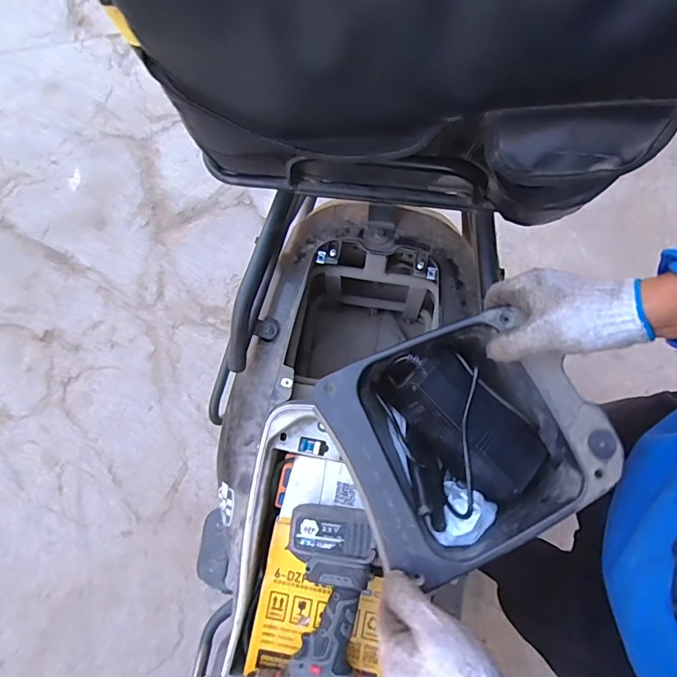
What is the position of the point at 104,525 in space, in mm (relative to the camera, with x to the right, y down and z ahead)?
(-635, 507, 1246)

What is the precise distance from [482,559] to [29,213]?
1.668m

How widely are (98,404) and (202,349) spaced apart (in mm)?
333

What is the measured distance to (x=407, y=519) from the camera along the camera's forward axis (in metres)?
0.431

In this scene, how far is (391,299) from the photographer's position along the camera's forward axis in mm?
785

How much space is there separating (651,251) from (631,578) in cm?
127.7

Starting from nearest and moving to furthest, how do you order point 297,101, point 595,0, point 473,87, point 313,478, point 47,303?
point 595,0, point 473,87, point 297,101, point 313,478, point 47,303

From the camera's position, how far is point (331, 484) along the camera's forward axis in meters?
0.648

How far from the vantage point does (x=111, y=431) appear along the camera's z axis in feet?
4.297

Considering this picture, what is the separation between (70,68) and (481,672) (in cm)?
202.7

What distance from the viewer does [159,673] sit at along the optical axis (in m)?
1.153

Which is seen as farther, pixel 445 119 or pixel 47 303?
pixel 47 303

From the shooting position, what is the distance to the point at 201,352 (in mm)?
1361

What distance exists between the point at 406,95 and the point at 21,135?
66.55 inches

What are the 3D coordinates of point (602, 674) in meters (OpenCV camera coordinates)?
(0.284, 0.361, 0.494)

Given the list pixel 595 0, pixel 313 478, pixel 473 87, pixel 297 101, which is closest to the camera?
pixel 595 0

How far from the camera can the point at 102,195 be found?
4.921 ft

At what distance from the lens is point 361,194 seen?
61.2 cm

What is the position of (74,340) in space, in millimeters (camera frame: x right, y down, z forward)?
(-791, 5, 1378)

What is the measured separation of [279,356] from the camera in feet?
2.150

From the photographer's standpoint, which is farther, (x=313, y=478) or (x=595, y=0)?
(x=313, y=478)

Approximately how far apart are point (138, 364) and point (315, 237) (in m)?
0.902

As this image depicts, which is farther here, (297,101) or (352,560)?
(352,560)
